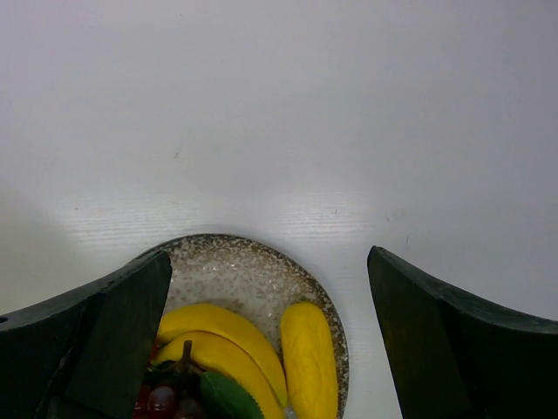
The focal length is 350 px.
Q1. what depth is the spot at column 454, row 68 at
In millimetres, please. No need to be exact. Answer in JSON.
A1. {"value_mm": 386}

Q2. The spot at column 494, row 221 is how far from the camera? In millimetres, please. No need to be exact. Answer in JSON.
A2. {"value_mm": 382}

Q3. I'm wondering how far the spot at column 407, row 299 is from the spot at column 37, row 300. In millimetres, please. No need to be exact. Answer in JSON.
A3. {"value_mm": 383}

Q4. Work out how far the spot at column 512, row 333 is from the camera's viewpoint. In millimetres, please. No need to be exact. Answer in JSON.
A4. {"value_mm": 58}

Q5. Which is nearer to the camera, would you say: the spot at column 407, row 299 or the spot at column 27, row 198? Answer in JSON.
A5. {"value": "spot at column 407, row 299"}

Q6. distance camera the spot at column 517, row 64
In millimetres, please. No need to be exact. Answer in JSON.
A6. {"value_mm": 391}

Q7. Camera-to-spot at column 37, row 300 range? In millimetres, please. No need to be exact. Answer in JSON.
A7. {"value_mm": 348}

